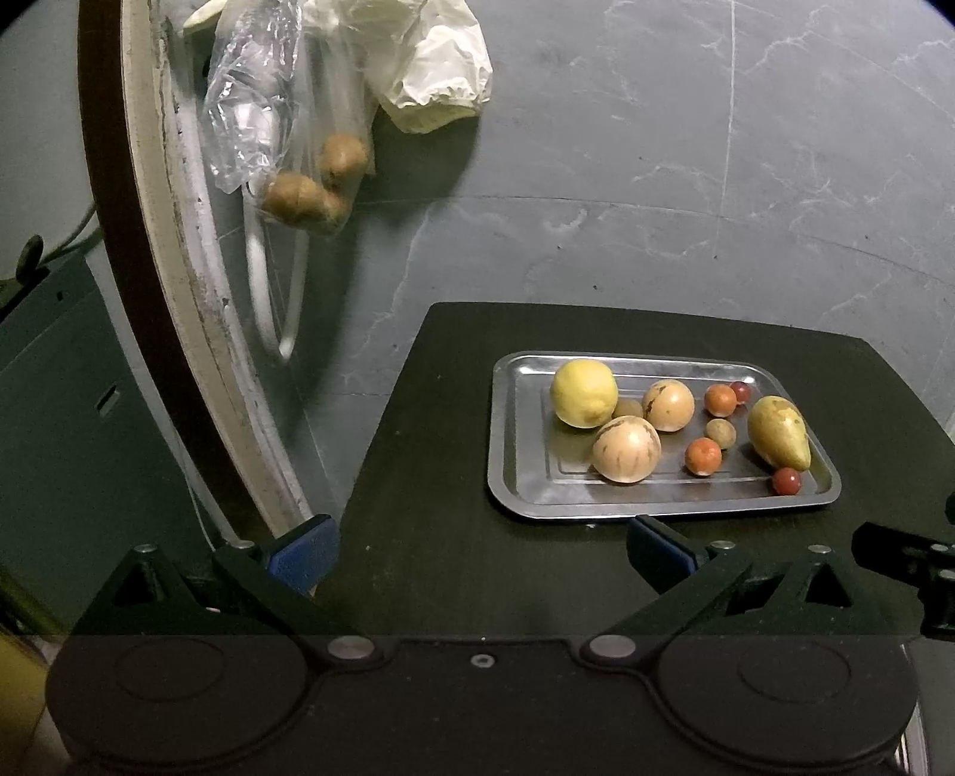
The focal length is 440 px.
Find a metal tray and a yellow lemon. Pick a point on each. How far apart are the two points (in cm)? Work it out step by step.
Metal tray: at (514, 478), depth ≈ 30.6 cm
Yellow lemon: at (584, 393), depth ≈ 32.4 cm
Gap across the image ≈ 8.1 cm
Depth gap = 32.4 - 30.6 = 1.8 cm
Distance = sqrt(gap across the image^2 + depth gap^2) = sqrt(8.1^2 + 1.8^2) = 8.3 cm
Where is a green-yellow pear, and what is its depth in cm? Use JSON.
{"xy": [779, 431], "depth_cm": 28.4}
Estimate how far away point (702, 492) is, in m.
0.292
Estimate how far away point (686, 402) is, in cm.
33.2
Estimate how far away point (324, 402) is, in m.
0.697
